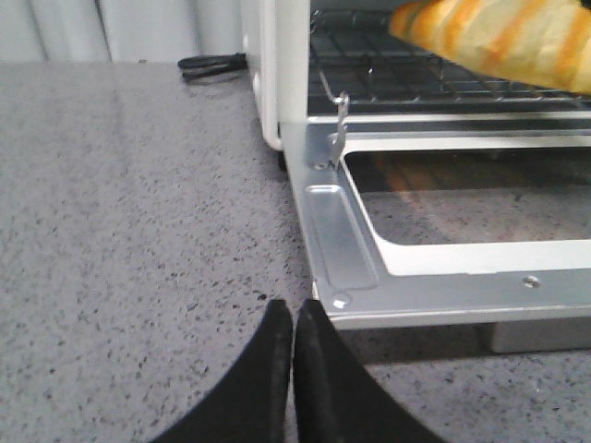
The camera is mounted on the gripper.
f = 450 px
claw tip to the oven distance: 23.3 centimetres
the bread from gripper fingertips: 21.0 centimetres
